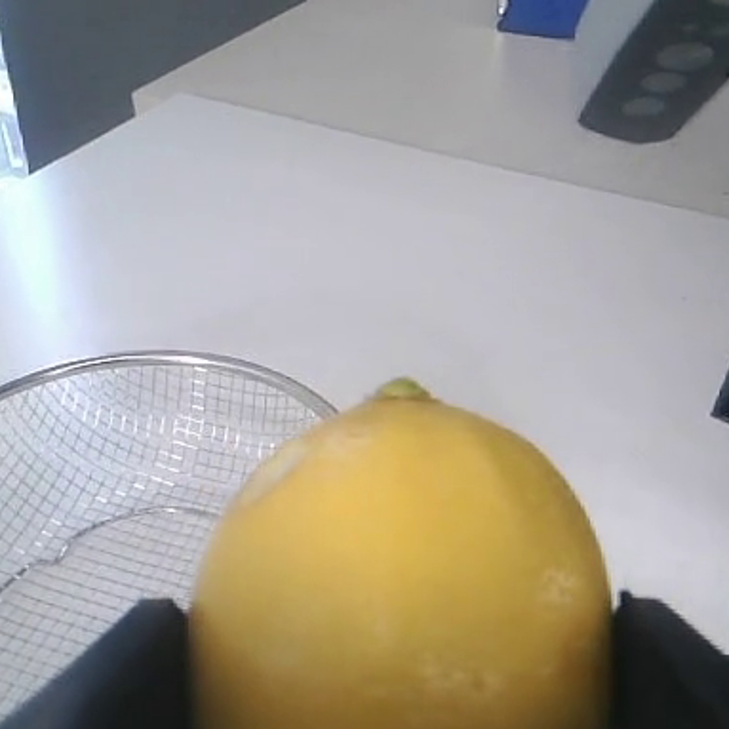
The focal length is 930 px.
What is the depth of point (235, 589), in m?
0.107
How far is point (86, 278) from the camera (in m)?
0.593
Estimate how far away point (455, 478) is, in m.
0.108
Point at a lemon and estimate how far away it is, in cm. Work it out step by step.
Location: (400, 610)
Endpoints: (191, 647), (608, 647)
Apparent span = 608 - 191 = 417 px
Actual span ~ 4.9 cm
Distance = focal length * actual span / apparent span = 930 * 4.9 / 417 = 10.9 cm
